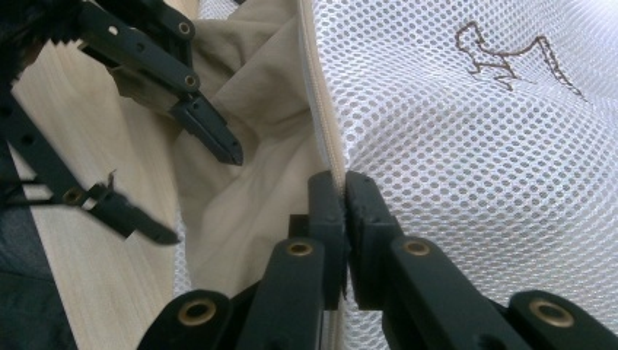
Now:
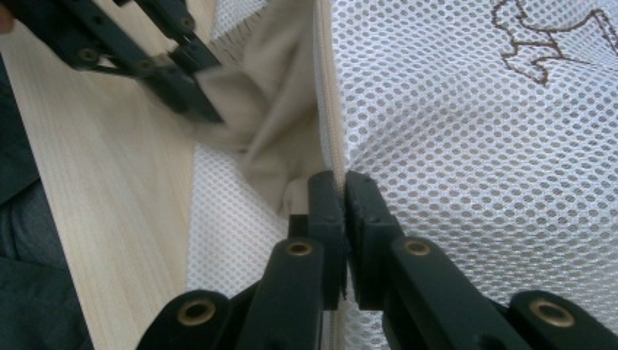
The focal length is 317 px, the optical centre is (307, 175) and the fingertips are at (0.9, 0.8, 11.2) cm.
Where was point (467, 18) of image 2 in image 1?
[434, 41]
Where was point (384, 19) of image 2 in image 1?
[363, 39]
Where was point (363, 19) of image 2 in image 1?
[345, 39]
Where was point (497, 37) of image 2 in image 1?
[462, 58]
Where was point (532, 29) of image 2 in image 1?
[489, 53]
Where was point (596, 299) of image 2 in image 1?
[558, 283]
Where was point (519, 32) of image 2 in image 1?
[479, 55]
